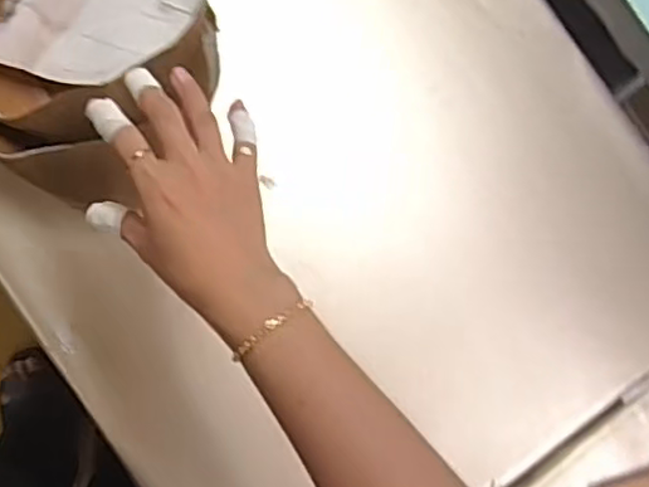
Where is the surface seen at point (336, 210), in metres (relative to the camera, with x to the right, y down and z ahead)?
(0.007, -0.029, 0.682)

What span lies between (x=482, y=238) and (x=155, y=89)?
0.345m

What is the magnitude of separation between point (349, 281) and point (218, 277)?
0.263 metres

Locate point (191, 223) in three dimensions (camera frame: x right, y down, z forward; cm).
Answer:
(-7.7, -1.1, 43.3)

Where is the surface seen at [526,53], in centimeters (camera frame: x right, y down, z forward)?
(17.0, -16.5, 69.7)

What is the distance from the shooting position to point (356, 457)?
0.401 meters

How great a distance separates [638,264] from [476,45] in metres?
0.236

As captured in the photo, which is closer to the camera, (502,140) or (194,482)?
(194,482)

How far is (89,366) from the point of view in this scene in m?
0.597

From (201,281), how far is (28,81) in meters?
0.252

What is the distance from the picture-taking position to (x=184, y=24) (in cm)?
58.7

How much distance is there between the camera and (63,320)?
592 mm

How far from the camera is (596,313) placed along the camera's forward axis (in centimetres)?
70.7

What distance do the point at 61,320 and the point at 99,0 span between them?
0.254 m

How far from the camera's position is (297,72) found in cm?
67.6

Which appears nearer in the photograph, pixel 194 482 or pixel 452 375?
pixel 194 482

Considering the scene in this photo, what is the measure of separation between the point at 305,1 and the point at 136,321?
1.031 feet

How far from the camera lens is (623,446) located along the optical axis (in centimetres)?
69.3

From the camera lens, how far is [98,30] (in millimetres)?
584

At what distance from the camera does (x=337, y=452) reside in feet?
1.325
